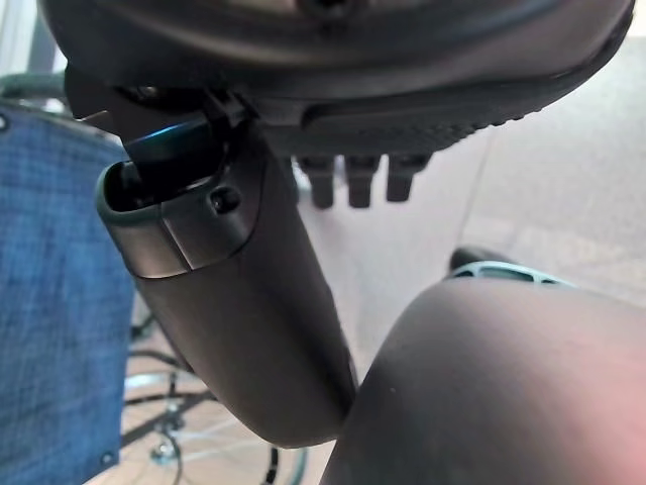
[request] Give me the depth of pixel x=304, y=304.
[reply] From the viewpoint of this photo, pixel x=304, y=304 is 2.8 in away.
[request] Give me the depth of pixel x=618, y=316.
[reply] From the viewpoint of this photo, pixel x=618, y=316 is 3.0 in away.
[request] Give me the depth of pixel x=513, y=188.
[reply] From the viewpoint of this photo, pixel x=513, y=188 is 21.5 in away.
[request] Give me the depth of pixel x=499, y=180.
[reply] From the viewpoint of this photo, pixel x=499, y=180 is 21.8 in away.
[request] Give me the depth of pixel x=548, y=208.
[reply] From the viewpoint of this photo, pixel x=548, y=208 is 20.8 in away.
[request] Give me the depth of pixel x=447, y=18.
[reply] From the viewpoint of this photo, pixel x=447, y=18 is 1.7 in away.
